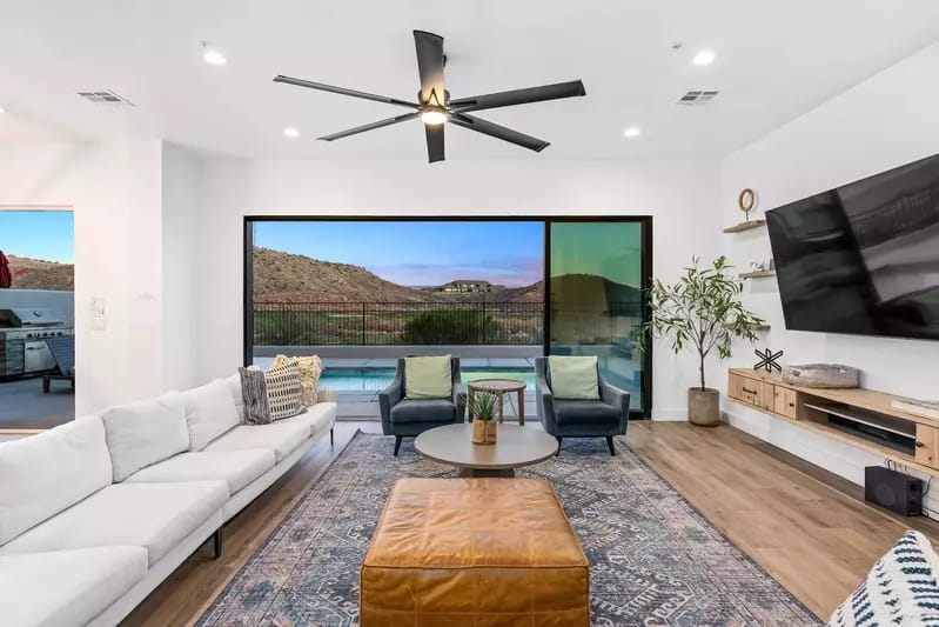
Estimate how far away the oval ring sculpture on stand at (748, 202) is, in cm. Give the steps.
Edges: (746, 187), (746, 220)
True size ≈ 34.2 cm
Apparent size = 220 − 187 = 33 px
Focal length ≈ 470 px
Depth = focal length × true size ÷ apparent size = 470 × 34.2 ÷ 33 = 487.1 cm
